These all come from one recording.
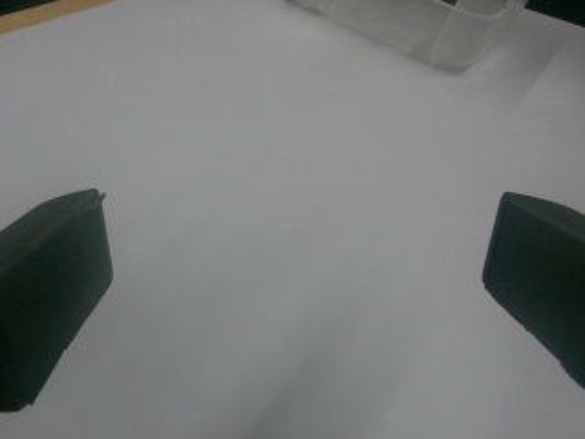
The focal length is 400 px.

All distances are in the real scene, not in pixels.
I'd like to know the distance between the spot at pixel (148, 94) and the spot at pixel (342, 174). 156 mm
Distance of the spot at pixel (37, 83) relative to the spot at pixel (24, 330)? 288 mm
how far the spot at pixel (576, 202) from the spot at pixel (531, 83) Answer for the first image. 161 mm
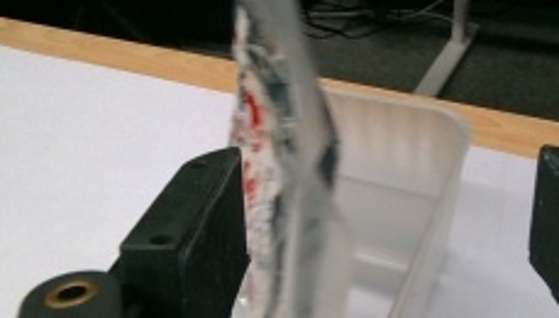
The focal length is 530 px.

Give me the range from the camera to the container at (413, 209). 277 mm
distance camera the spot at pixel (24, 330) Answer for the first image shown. 60 mm
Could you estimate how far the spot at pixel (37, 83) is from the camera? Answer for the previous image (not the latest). 279 mm
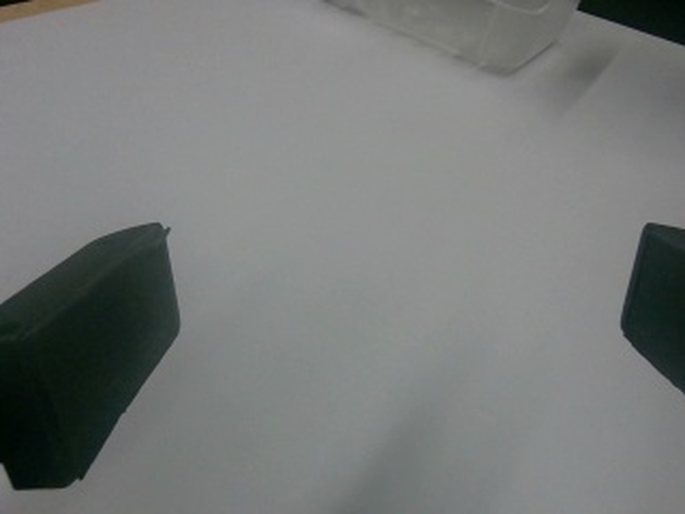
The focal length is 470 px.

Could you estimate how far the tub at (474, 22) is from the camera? 367 mm
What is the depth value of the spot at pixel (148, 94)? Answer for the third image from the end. 290 mm
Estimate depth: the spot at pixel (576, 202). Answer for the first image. 277 mm
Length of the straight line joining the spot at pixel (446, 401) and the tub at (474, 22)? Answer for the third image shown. 315 mm
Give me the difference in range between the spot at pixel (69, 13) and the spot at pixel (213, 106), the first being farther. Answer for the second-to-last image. 1159 mm
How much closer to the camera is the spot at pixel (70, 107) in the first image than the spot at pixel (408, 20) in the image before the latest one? 1637 mm
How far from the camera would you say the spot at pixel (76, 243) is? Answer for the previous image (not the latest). 371 mm
